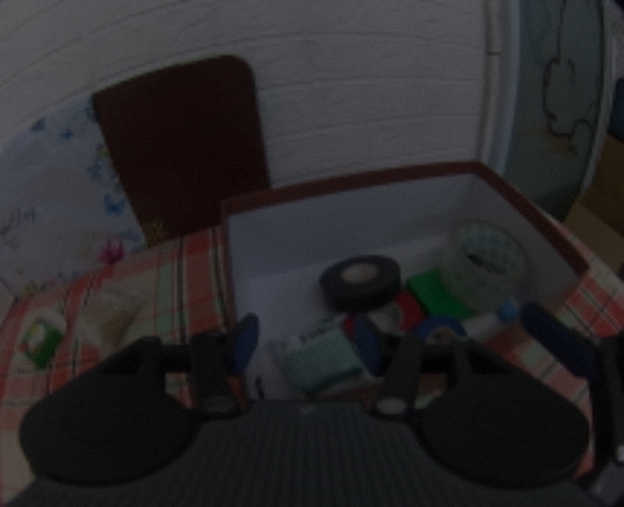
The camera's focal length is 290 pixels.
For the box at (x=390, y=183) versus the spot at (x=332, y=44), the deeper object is the spot at (x=332, y=44).
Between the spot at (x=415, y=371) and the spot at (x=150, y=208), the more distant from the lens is the spot at (x=150, y=208).
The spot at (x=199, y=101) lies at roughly 31.4 cm from the camera.
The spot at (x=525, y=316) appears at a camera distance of 12.1 cm.
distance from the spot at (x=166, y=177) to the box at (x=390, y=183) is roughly 28.5 cm
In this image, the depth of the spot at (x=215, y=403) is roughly 6.1 cm.
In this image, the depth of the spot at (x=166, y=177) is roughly 35.4 cm.
